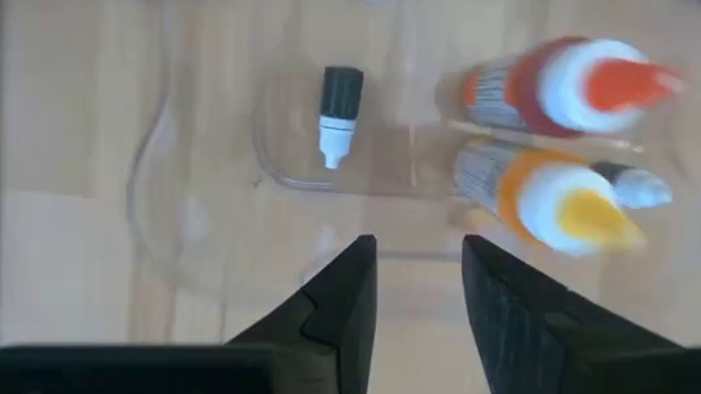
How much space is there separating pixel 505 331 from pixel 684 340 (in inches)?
10.20

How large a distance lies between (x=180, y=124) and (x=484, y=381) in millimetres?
226

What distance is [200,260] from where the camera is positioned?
239mm

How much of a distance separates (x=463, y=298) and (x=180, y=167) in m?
0.168

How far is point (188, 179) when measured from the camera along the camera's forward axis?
229 millimetres

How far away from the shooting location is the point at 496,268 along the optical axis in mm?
80

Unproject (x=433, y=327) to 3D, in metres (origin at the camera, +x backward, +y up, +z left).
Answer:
(-0.247, -0.076, -0.048)

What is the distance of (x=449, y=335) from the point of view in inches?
9.78

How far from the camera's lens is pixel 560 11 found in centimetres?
20.8

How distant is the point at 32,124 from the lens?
0.224 metres

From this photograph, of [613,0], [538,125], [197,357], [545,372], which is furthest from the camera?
[613,0]

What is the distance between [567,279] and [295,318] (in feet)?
0.737

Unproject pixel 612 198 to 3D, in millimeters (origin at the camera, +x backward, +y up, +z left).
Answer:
(-123, -1, -78)

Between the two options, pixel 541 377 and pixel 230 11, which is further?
pixel 230 11

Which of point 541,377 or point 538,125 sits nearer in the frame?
point 541,377

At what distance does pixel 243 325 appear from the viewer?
0.248 m

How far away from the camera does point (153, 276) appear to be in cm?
24.2

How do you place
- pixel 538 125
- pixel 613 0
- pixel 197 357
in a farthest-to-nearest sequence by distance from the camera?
pixel 613 0 > pixel 538 125 > pixel 197 357

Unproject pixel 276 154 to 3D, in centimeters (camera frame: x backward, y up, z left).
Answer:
(-22.6, 2.3, 3.8)

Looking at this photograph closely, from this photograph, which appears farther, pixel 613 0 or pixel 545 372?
pixel 613 0

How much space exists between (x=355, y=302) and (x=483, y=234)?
0.183 m

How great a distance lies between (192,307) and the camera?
9.67 inches

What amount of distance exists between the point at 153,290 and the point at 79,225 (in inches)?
2.03
